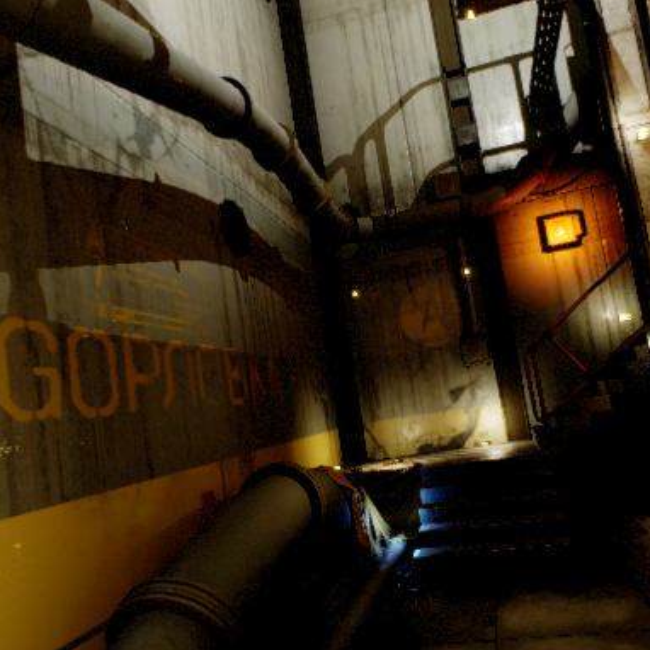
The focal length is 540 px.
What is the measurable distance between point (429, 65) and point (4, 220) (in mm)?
10077

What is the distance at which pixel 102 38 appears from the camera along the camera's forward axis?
4033 millimetres

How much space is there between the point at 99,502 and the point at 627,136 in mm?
8518

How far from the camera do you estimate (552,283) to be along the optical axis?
1063cm

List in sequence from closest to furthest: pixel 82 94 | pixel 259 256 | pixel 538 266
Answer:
pixel 82 94 → pixel 259 256 → pixel 538 266

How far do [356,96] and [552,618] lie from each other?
10942 mm

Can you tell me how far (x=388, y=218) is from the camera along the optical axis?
11021 mm

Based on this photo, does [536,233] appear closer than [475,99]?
Yes

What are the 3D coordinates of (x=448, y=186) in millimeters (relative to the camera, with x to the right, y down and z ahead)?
(2616, -2876, 11303)

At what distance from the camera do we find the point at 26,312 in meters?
4.46

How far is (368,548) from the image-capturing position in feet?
22.9

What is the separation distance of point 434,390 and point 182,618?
8.17 m

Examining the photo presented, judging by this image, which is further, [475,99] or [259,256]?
[475,99]

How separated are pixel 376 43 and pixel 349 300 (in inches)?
227

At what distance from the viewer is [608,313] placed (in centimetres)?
1023

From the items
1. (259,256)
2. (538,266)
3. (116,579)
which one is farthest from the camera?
(538,266)

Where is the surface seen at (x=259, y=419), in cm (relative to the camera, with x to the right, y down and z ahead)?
(-91, 138, 796)

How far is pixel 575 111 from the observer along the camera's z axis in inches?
408

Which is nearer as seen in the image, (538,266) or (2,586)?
(2,586)

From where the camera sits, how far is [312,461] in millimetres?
9639

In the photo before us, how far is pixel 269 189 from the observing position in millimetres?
10215

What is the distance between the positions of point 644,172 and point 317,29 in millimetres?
8242

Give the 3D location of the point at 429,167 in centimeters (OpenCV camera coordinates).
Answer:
(229, -336, 1168)
